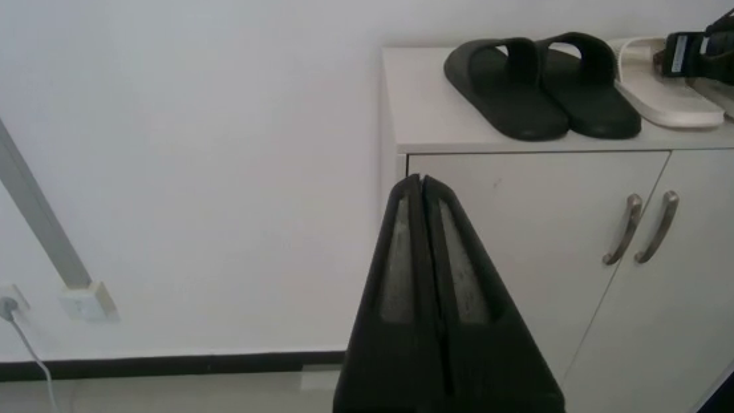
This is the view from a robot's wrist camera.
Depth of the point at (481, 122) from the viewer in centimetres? 39.6
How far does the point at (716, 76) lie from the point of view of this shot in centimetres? 39.7
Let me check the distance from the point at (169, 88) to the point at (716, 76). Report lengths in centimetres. 66.2
